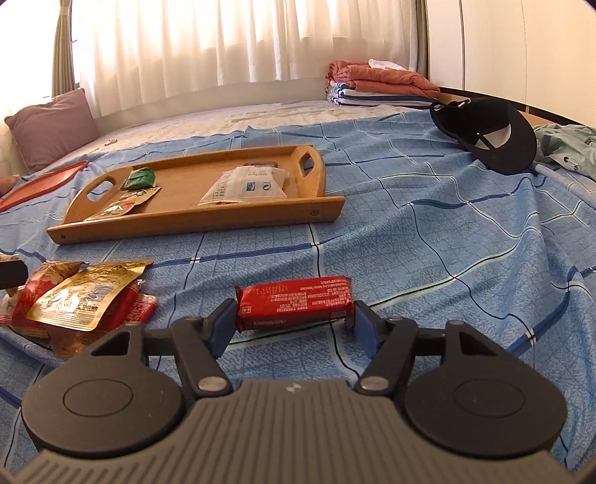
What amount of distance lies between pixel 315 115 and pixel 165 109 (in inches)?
40.53

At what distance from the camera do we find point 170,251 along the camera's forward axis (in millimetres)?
251

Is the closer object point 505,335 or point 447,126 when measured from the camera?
point 505,335

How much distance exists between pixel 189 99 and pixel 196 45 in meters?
0.345

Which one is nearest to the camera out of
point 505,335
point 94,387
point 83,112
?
point 94,387

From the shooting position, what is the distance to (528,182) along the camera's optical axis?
0.297 m

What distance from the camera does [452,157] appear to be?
16.92 inches

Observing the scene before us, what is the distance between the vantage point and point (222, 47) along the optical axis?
1.294 meters

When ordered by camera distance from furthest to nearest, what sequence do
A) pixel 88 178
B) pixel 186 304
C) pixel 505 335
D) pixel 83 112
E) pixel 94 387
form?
1. pixel 83 112
2. pixel 88 178
3. pixel 186 304
4. pixel 505 335
5. pixel 94 387

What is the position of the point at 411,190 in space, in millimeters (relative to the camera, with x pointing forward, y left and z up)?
(338, -152, 61)

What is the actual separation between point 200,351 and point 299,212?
21.3 cm

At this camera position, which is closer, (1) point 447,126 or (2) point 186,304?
(2) point 186,304

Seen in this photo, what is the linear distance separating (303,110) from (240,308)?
1151 mm

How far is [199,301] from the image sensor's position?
0.612ft

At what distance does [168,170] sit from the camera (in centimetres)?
45.3

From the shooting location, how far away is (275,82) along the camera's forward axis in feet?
4.782

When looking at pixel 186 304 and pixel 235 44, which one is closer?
pixel 186 304

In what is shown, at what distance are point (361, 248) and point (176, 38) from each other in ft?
5.633

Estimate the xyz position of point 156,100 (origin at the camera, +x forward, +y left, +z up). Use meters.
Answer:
(1.405, 0.846, 0.838)

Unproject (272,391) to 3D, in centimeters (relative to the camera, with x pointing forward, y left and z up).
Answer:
(5.5, 0.5, -3.4)

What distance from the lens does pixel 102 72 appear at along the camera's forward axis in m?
1.221

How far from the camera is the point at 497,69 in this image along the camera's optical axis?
754 millimetres

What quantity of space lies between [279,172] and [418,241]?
19.6cm
